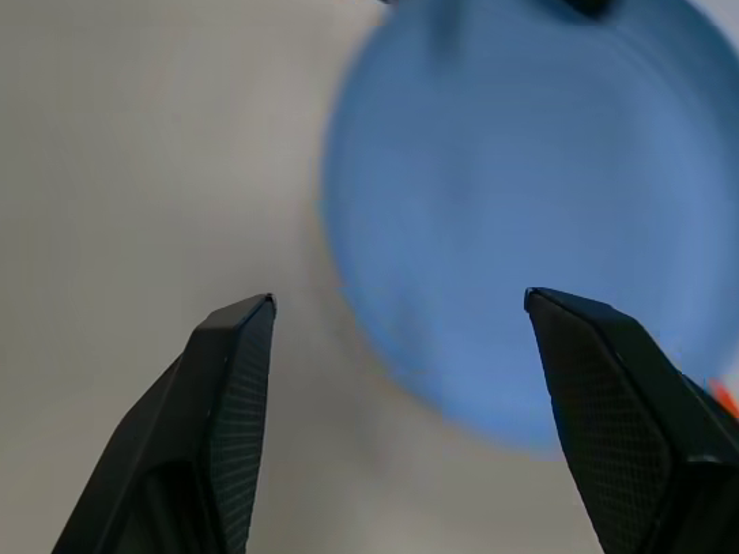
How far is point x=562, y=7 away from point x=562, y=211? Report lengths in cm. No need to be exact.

about 7 cm

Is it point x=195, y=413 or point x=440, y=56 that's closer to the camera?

point x=195, y=413

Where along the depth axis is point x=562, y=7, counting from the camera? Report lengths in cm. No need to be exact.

about 20 cm

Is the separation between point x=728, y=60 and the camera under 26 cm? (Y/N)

Y

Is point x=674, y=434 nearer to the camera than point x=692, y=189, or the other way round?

point x=674, y=434

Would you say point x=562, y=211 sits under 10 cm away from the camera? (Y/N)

N

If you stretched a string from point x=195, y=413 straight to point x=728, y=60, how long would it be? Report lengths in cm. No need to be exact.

about 23 cm

